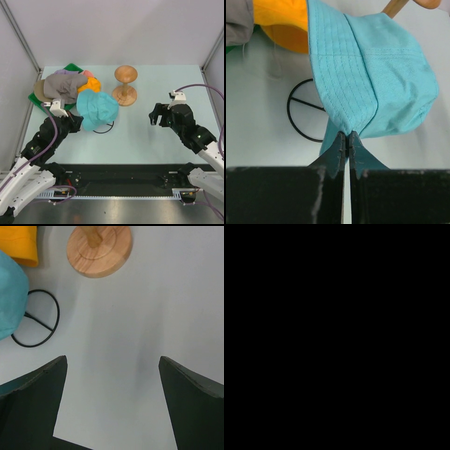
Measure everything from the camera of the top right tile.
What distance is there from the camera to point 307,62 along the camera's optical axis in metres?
0.425

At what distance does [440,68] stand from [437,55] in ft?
0.169

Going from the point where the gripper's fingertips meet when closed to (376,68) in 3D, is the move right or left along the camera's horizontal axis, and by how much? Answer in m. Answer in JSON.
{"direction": "right", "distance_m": 0.029}

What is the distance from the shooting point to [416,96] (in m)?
0.169

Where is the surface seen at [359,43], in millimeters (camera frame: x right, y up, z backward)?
(21, 66, -176)

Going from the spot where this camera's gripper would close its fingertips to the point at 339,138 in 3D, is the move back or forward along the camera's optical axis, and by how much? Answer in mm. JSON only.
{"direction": "back", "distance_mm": 25}

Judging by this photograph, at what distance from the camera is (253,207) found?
0.031m

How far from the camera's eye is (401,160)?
44.2 centimetres

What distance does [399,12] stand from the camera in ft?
2.080

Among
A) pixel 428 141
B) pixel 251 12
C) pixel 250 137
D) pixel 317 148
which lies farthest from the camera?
pixel 428 141

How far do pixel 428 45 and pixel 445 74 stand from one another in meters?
0.122

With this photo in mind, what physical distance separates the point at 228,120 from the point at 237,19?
0.537 ft

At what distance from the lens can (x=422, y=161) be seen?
468mm

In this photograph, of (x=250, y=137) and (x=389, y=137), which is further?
(x=389, y=137)

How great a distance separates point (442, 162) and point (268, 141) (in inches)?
18.05

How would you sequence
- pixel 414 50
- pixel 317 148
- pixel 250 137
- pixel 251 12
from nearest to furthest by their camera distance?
1. pixel 414 50
2. pixel 251 12
3. pixel 250 137
4. pixel 317 148

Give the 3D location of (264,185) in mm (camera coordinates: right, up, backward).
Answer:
(-13, -13, -33)

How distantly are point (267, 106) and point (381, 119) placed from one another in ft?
0.871

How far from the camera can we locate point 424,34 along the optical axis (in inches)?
25.82

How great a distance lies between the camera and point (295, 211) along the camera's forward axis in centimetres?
3.0

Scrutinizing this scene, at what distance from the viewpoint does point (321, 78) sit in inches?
5.79

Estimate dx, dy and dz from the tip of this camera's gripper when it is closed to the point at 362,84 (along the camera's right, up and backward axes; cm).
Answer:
(1.4, 4.3, -1.1)

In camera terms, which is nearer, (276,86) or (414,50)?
(414,50)

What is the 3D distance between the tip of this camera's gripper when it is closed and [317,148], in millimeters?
235

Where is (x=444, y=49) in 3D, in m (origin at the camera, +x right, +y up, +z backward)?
(0.413, 0.244, -0.680)

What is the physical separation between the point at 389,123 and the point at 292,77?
286 mm

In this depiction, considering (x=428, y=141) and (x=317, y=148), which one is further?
(x=428, y=141)
